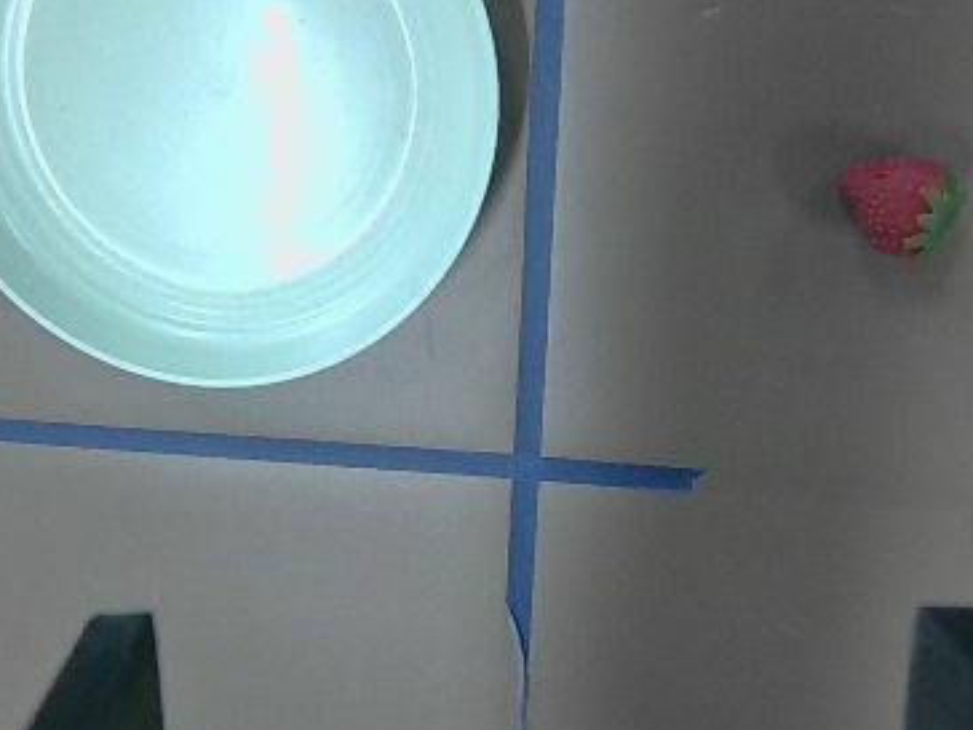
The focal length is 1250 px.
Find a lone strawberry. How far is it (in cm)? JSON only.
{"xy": [896, 199], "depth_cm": 38.0}
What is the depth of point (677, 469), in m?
0.45
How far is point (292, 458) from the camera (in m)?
0.47
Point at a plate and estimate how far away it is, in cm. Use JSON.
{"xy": [204, 70], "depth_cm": 41.4}
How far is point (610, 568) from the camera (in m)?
0.46
